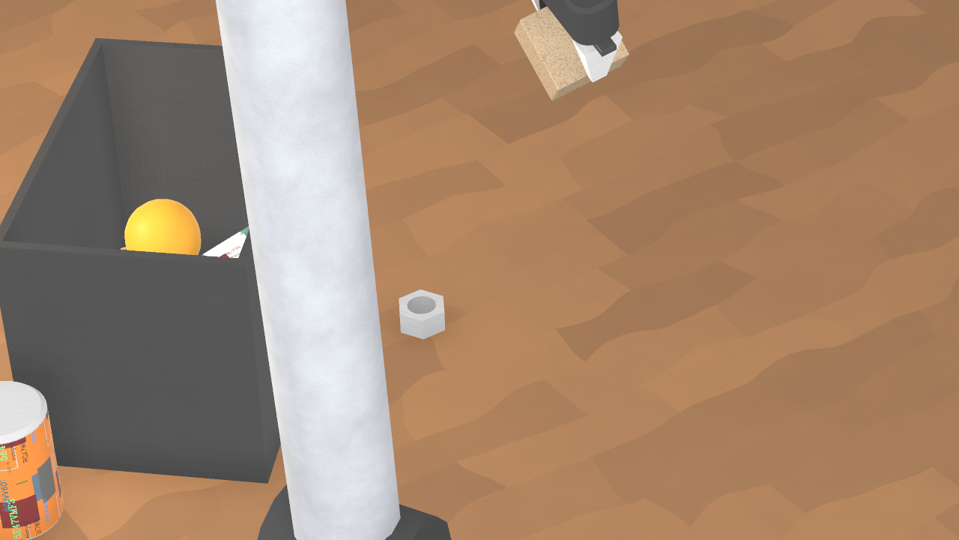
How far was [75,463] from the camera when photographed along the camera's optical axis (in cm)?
201.9

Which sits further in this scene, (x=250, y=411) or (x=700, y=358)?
(x=700, y=358)

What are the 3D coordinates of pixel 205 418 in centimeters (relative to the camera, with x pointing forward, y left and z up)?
(196.8, 21.6, -11.8)

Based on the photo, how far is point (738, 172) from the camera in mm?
2330

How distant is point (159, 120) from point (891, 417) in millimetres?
675

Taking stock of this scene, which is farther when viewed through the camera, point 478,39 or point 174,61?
point 478,39

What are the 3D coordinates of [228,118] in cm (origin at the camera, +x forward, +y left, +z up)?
(215.0, 21.7, 13.1)

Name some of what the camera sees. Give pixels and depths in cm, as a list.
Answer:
- nut (422, 314): 213.7 cm

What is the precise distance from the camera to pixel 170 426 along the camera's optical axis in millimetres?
1979

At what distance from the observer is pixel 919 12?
2.549m

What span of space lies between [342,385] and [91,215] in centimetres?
60.6

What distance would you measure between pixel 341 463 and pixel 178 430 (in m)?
0.383

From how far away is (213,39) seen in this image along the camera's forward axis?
8.332ft

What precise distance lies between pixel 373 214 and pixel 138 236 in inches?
11.07

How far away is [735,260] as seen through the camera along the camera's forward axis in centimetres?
222.2

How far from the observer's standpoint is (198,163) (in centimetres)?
218.5

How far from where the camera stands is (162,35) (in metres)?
2.547

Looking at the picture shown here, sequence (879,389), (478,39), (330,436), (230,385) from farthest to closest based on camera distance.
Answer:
(478,39), (879,389), (230,385), (330,436)
